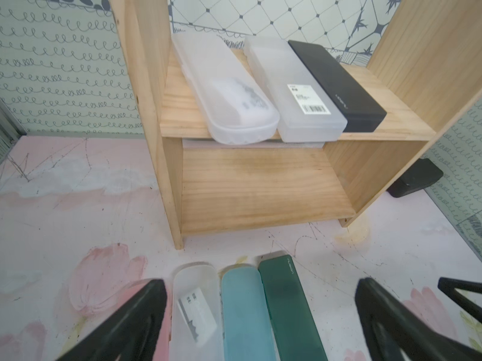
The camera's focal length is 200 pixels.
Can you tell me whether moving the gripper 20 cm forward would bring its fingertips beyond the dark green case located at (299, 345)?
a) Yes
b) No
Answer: a
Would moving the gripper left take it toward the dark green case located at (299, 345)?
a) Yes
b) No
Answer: b
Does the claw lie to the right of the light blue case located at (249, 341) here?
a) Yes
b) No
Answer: a
